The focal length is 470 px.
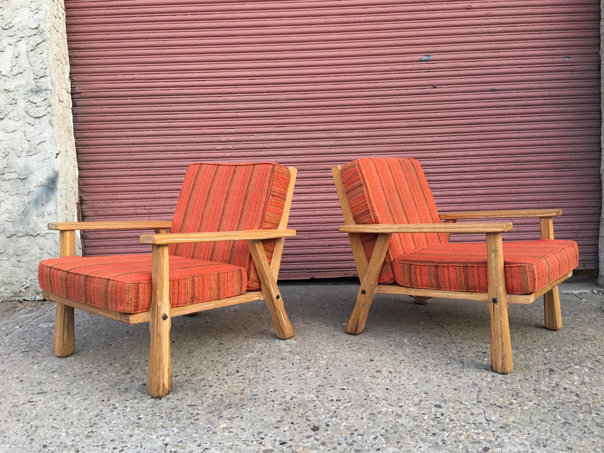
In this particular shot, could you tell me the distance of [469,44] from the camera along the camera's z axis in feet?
12.9

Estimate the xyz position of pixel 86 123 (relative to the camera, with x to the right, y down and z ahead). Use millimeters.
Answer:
(-1849, -886, 4008)

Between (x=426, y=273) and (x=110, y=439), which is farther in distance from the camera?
(x=426, y=273)

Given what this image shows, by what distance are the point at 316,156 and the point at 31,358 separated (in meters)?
2.56

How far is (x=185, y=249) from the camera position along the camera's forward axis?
2.87 metres

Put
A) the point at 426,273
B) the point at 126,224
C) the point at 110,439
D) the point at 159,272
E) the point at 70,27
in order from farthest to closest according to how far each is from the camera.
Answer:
the point at 70,27 > the point at 126,224 > the point at 426,273 > the point at 159,272 > the point at 110,439

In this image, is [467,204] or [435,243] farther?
[467,204]

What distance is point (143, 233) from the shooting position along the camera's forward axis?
4008mm

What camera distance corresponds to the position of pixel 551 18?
3.87m

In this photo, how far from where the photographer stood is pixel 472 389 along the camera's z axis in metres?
1.94

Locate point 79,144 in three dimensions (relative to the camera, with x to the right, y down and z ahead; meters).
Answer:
(-1.92, -0.71, 4.01)

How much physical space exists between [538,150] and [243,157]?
2.50m

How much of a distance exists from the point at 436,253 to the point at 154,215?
8.27ft

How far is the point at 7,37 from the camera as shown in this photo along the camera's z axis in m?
3.57

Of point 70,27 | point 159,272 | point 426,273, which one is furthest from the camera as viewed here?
point 70,27

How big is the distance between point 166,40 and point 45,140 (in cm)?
129

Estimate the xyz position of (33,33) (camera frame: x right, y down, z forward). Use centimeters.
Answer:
(-207, -148, 359)

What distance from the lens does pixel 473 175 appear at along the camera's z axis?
13.1 feet

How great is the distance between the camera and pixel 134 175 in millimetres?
4043

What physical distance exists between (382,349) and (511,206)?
220cm

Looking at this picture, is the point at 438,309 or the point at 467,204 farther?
the point at 467,204

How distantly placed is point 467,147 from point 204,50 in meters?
2.39

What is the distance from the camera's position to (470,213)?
3.05 m
